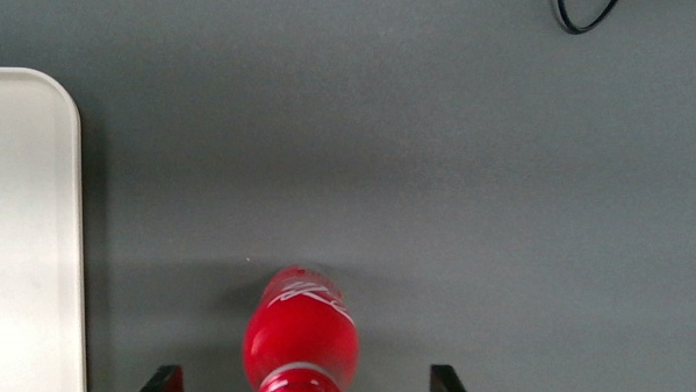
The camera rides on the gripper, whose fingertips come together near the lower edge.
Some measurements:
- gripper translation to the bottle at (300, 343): 0.1 cm left; 0.8 cm up; 0.8 cm forward
